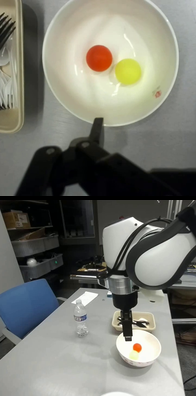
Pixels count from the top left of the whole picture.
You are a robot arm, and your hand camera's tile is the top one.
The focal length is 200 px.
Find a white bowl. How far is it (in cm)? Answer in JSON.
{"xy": [65, 68], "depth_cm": 30.6}
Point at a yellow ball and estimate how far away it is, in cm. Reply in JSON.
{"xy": [128, 71], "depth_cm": 29.3}
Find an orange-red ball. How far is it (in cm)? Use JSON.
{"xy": [99, 58], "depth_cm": 29.0}
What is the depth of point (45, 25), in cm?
32.4
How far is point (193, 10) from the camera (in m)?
0.304
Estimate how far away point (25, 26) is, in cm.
32.7
